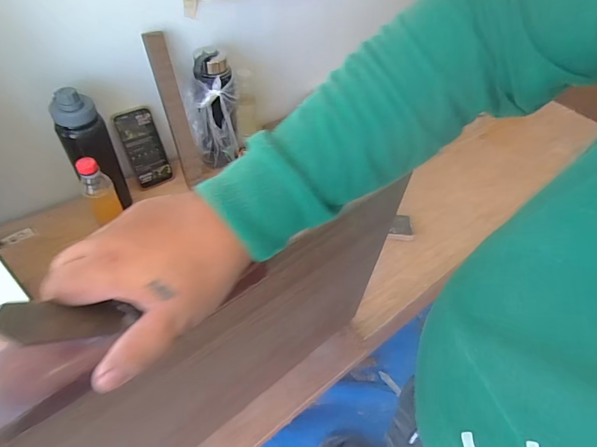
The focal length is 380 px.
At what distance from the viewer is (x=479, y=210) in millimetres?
874

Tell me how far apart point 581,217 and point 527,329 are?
2.66 inches

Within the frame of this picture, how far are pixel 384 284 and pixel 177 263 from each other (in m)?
0.572

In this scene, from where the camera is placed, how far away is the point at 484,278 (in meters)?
0.274

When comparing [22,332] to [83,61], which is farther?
[83,61]

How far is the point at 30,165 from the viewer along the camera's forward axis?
0.833 m

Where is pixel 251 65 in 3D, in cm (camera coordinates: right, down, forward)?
(-10.8, -36.8, 87.5)

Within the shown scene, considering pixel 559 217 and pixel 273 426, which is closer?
pixel 559 217

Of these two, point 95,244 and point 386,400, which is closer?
point 95,244

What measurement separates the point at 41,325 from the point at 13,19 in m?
0.768

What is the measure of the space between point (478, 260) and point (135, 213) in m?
0.252

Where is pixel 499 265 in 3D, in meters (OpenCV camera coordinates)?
(0.141, 0.029, 0.264)

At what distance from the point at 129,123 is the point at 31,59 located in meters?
0.221

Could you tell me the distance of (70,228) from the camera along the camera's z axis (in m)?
0.771

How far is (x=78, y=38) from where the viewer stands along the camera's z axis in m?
0.749

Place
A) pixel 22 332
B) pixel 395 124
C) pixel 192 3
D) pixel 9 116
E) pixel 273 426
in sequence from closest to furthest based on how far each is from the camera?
pixel 22 332
pixel 395 124
pixel 273 426
pixel 192 3
pixel 9 116

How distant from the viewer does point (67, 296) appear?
223 mm

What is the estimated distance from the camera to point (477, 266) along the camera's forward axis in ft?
0.947

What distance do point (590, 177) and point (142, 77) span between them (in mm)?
829

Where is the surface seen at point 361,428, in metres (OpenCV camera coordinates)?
(0.187, 0.607, 1.110)

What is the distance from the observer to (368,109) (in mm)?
246

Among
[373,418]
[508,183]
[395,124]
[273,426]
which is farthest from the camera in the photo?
[373,418]

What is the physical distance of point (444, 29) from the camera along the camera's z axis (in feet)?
0.811
